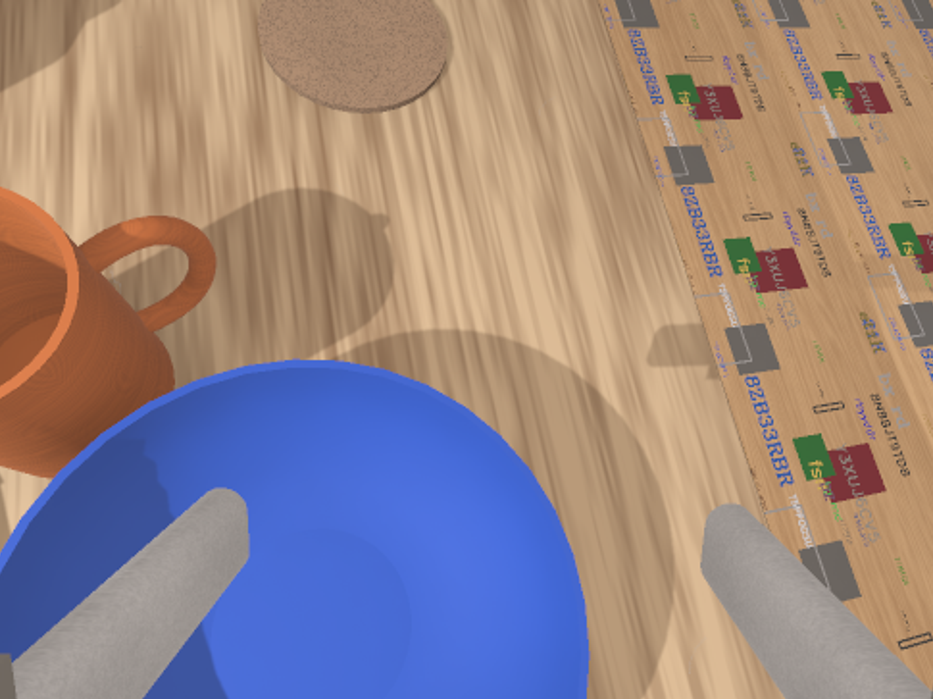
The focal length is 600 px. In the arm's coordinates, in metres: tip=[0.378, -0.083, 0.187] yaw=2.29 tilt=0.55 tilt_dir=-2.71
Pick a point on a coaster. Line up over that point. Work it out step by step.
Coaster: at (354, 51)
Where the gripper would land: (412, 553)
Offset right in the image ≈ -0.048 m
Offset up in the image ≈ 0.260 m
Image right, in the arm's axes = (cos(yaw), sin(yaw)) = (cos(2.29), sin(2.29)) = (-0.659, 0.752)
Image up, in the arm's axes = (-sin(yaw), cos(yaw)) = (-0.752, -0.659)
Move = offset right × image right + offset up × image up = -0.048 × (-0.659, 0.752) + 0.260 × (-0.752, -0.659) = (-0.164, -0.207) m
Goal = tip + move = (0.378, -0.083) + (-0.164, -0.207) = (0.214, -0.290) m
Length of the move = √((-0.164)² + (-0.207)²) = 0.264 m
Already lined up (within 0.02 m)? 0.264 ≥ 0.02, so no
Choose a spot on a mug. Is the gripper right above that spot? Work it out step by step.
Mug: at (89, 337)
Where the gripper would land: (412, 553)
Offset right in the image ≈ -0.107 m
Offset up in the image ≈ 0.057 m
Image right, in the arm's axes = (cos(yaw), sin(yaw)) = (cos(2.29), sin(2.29)) = (-0.659, 0.752)
Image up, in the arm's axes = (-sin(yaw), cos(yaw)) = (-0.752, -0.659)
Move = offset right × image right + offset up × image up = -0.107 × (-0.659, 0.752) + 0.057 × (-0.752, -0.659) = (0.028, -0.118) m
Goal = tip + move = (0.378, -0.083) + (0.028, -0.118) = (0.406, -0.201) m
Length of the move = √(0.028² + (-0.118)²) = 0.121 m
Lined up (within 0.02 m)? 0.121 ≥ 0.02, so no
